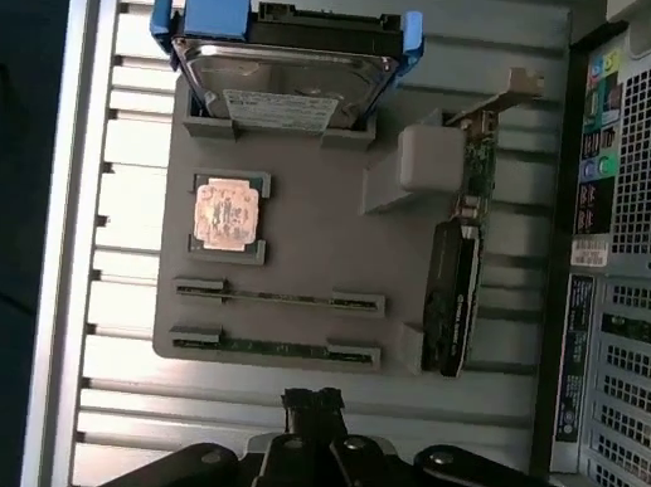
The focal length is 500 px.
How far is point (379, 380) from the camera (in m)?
0.362
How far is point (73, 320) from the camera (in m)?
0.362
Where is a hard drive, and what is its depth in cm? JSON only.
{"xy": [275, 67], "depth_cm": 22.6}
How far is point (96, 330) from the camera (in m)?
0.367
